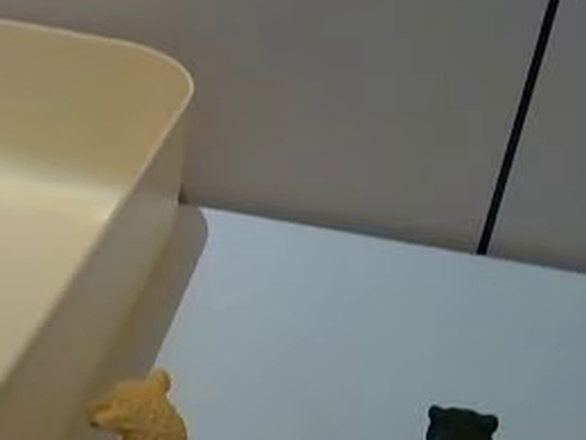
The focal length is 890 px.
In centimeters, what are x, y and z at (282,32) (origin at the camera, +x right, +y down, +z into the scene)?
(-0.6, -8.7, 42.4)

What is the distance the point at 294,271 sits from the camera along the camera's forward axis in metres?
0.425

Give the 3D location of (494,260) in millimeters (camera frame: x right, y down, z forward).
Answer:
(101, 21, 458)

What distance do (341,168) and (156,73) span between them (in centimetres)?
10.6

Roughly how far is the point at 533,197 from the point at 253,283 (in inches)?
5.87

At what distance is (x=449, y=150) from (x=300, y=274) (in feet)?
0.316

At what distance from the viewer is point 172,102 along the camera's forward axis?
415 millimetres

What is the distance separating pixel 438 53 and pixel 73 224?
0.192 m

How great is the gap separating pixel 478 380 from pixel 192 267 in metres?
0.139

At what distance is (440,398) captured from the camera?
1.209 feet

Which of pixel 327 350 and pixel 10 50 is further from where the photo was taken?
pixel 10 50

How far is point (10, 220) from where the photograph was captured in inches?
16.84

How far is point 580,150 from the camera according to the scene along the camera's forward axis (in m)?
0.439

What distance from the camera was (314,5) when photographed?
41.7 cm

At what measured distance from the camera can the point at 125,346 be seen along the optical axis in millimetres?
361

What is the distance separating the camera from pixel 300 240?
448 millimetres

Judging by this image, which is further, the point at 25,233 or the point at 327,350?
the point at 25,233

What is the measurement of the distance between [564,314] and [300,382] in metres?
0.144

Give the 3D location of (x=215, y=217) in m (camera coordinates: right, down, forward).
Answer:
(-0.041, -0.001, 0.456)

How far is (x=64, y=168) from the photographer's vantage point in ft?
1.472
